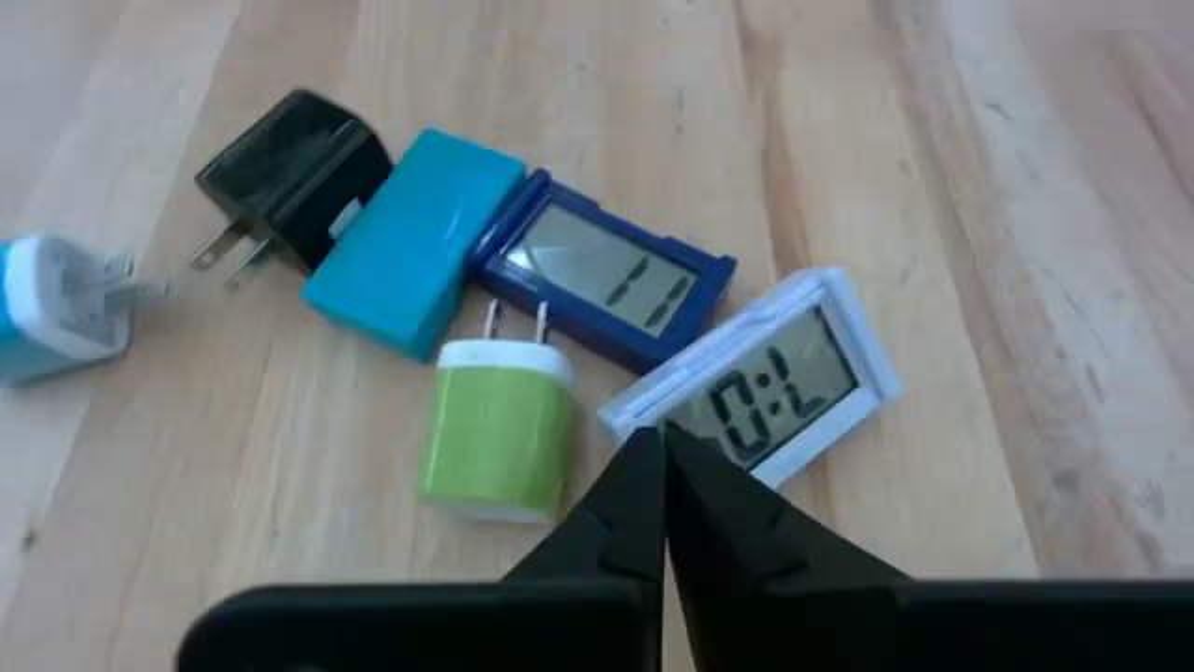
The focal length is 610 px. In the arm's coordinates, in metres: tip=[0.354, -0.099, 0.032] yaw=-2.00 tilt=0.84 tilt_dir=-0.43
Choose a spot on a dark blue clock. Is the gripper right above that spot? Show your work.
Dark blue clock: pixel (597, 280)
Spot straight below the gripper: (645, 503)
Gap right in the picture ≈ -0.012 m
Gap up in the picture ≈ 0.054 m
Picture right, in the arm's axes = (cos(yaw), sin(yaw)) = (cos(-2.00), sin(-2.00)) = (-0.416, -0.909)
Picture up, in the arm's axes = (-sin(yaw), cos(yaw)) = (0.909, -0.416)
Move = gap right · picture right + gap up · picture up = -0.012 · (-0.416, -0.909) + 0.054 · (0.909, -0.416) = (0.054, -0.012) m
Target = tip + move = (0.354, -0.099) + (0.054, -0.012) = (0.408, -0.111) m
Length of the move = √(0.054² + (-0.012)²) = 0.055 m
Lined up (within 0.02 m)? 0.055 ≥ 0.02, so no
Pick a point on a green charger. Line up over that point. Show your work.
Green charger: pixel (497, 430)
Spot straight below the gripper: (645, 503)
Gap right in the picture ≈ -0.032 m
Gap up in the picture ≈ 0.008 m
Picture right, in the arm's axes = (cos(yaw), sin(yaw)) = (cos(-2.00), sin(-2.00)) = (-0.416, -0.909)
Picture up, in the arm's axes = (-sin(yaw), cos(yaw)) = (0.909, -0.416)
Move = gap right · picture right + gap up · picture up = -0.032 · (-0.416, -0.909) + 0.008 · (0.909, -0.416) = (0.021, 0.026) m
Target = tip + move = (0.354, -0.099) + (0.021, 0.026) = (0.375, -0.073) m
Length of the move = √(0.021² + 0.026²) = 0.033 m
Already lined up (within 0.02 m)? 0.033 ≥ 0.02, so no
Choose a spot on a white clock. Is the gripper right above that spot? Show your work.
White clock: pixel (765, 391)
Spot straight below the gripper: (645, 503)
Gap right in the picture ≈ 0.026 m
Gap up in the picture ≈ 0.020 m
Picture right, in the arm's axes = (cos(yaw), sin(yaw)) = (cos(-2.00), sin(-2.00)) = (-0.416, -0.909)
Picture up, in the arm's axes = (-sin(yaw), cos(yaw)) = (0.909, -0.416)
Move = gap right · picture right + gap up · picture up = 0.026 · (-0.416, -0.909) + 0.020 · (0.909, -0.416) = (0.007, -0.032) m
Target = tip + move = (0.354, -0.099) + (0.007, -0.032) = (0.361, -0.131) m
Length of the move = √(0.007² + (-0.032)²) = 0.033 m
Lined up (within 0.02 m)? 0.033 ≥ 0.02, so no
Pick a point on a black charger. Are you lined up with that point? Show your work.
Black charger: pixel (290, 168)
Spot straight below the gripper: (645, 503)
Gap right in the picture ≈ -0.092 m
Gap up in the picture ≈ 0.079 m
Picture right, in the arm's axes = (cos(yaw), sin(yaw)) = (cos(-2.00), sin(-2.00)) = (-0.416, -0.909)
Picture up, in the arm's axes = (-sin(yaw), cos(yaw)) = (0.909, -0.416)
Move = gap right · picture right + gap up · picture up = -0.092 · (-0.416, -0.909) + 0.079 · (0.909, -0.416) = (0.110, 0.051) m
Target = tip + move = (0.354, -0.099) + (0.110, 0.051) = (0.464, -0.048) m
Length of the move = √(0.110² + 0.051²) = 0.121 m
Lined up (within 0.02 m)? 0.121 ≥ 0.02, so no
